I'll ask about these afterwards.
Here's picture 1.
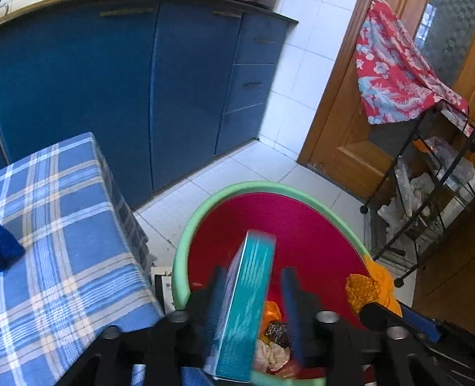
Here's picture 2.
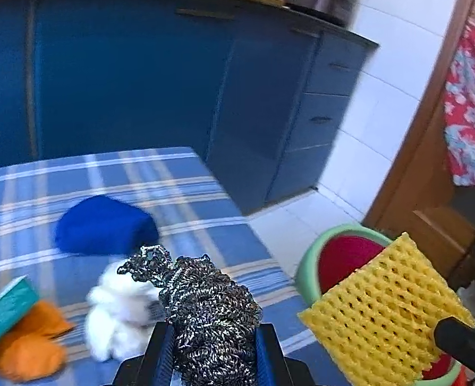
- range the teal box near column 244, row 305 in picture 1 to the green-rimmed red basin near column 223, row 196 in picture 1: 16.6 centimetres
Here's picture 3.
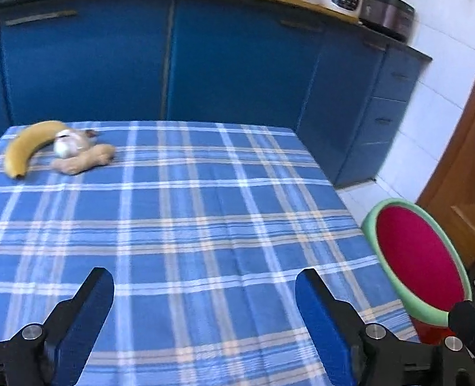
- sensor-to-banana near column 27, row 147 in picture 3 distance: 34.1 centimetres
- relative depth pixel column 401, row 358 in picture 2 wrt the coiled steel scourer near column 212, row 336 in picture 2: 4.0 centimetres
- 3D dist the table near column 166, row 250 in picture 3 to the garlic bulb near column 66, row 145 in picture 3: 21.8 centimetres
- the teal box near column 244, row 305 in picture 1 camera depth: 9.9 centimetres
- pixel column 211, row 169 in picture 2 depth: 98.0 centimetres
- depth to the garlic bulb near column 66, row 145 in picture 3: 35.4 centimetres
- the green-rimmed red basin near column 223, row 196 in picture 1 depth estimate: 25.7 centimetres
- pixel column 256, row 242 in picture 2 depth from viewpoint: 34.0 centimetres
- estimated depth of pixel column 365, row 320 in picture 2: 16.4 centimetres
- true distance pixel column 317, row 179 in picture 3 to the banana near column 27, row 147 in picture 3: 44.6 centimetres
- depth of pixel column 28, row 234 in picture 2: 27.1 centimetres
